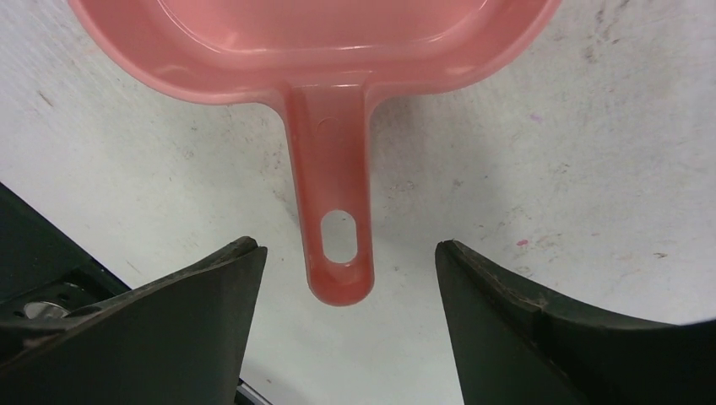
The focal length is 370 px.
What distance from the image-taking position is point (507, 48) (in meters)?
0.10

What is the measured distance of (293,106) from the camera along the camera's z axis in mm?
110

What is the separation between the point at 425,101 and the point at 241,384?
0.823 feet

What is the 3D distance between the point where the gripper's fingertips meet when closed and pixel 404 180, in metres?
0.04

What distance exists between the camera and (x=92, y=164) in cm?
16.6

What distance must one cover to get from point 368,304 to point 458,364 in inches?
4.00

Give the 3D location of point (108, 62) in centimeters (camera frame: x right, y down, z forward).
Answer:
(-9.4, -5.3, 13.8)

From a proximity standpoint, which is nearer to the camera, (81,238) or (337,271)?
(337,271)

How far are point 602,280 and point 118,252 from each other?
267mm

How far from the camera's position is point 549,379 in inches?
2.53

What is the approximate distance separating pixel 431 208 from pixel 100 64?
150mm

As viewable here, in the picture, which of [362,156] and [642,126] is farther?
[642,126]

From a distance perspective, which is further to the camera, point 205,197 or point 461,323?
point 205,197

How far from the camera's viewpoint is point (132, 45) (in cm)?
11.1

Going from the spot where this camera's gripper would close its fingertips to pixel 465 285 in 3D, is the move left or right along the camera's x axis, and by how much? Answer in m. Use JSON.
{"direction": "right", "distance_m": 0.036}

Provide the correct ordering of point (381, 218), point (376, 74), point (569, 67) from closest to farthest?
point (376, 74) < point (569, 67) < point (381, 218)

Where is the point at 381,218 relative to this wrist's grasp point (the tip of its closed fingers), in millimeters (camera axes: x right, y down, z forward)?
(16, -10, 30)

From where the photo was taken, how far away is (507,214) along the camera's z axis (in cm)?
17.7

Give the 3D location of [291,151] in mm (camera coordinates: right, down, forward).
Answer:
(-21, -16, 119)

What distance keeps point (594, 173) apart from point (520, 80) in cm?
6.0

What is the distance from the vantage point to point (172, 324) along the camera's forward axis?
78 mm

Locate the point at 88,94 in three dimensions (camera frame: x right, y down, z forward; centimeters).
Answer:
(-10.8, -4.3, 14.6)

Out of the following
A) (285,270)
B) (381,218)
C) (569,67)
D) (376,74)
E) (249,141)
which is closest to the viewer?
(376,74)

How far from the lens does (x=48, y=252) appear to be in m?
0.20

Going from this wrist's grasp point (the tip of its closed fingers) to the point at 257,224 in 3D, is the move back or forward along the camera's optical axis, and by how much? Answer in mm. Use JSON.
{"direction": "forward", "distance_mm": 35}

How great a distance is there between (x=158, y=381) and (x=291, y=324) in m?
0.17

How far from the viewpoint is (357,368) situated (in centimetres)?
26.1
